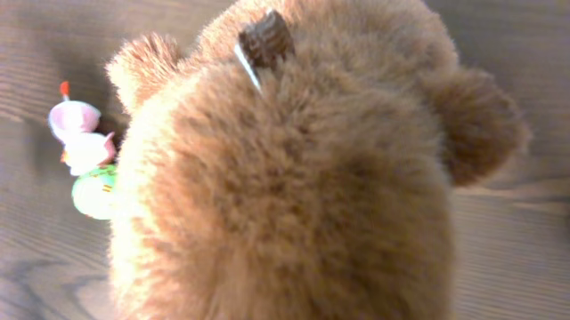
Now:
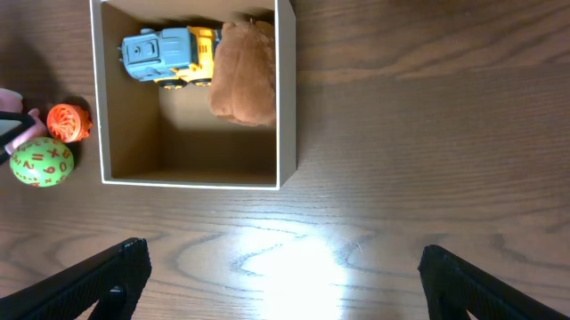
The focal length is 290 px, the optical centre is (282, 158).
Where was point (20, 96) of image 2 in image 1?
[99, 113]
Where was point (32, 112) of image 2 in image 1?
[109, 135]
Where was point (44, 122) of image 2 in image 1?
[114, 145]
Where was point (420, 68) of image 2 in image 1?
[539, 201]
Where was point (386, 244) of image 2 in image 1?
out of view
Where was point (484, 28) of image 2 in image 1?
out of view
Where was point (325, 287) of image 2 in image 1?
out of view
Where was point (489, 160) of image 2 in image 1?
out of view
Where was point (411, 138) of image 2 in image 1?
[517, 271]
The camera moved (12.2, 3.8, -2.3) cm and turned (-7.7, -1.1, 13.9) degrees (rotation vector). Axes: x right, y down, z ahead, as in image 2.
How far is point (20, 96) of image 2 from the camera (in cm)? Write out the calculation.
Same point in image 1: (99, 113)
Lens distortion: small
Without the rotation = (99, 113) rotated by (7.7, 1.1, -13.9) degrees = (93, 119)
Disparity in x = 93 − 20 = 73 px
Pixels from centre = 93 − 282 = -189 px
Depth = (focal length × move right − pixels from centre × move ahead) / disparity = (290 × 12.2 − (-189) × (-2.3)) / 73 = (3538 − 434.7) / 73 = 3103.3 / 73 = 42.5 cm
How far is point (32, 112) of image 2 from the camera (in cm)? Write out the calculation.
Same point in image 1: (109, 135)
Lens distortion: small
Without the rotation = (109, 135) rotated by (7.7, 1.1, -13.9) degrees = (110, 138)
Disparity in x = 110 − 32 = 78 px
Pixels from centre = 110 − 282 = -172 px
Depth = (focal length × move right − pixels from centre × move ahead) / disparity = (290 × 12.2 − (-172) × (-2.3)) / 78 = (3538 − 395.6) / 78 = 3142.4 / 78 = 40.3 cm
